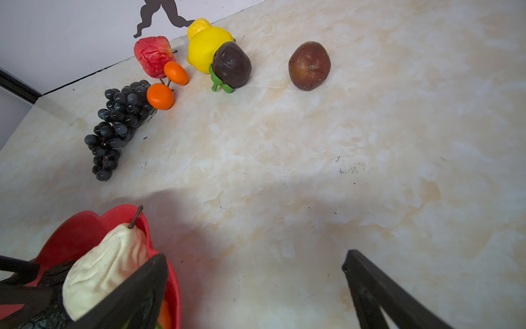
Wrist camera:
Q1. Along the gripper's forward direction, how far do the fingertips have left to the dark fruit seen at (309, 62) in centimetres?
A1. 19 cm.

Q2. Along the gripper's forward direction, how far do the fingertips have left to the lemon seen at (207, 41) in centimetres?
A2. 29 cm.

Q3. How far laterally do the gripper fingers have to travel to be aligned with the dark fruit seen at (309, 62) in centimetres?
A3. Right by 6 cm.

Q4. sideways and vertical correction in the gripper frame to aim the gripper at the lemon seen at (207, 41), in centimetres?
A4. Left by 8 cm, up by 11 cm.

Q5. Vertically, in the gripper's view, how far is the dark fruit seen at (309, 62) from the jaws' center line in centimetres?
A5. Up by 9 cm.

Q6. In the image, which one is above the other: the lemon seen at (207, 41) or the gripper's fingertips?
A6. The lemon seen at (207, 41).

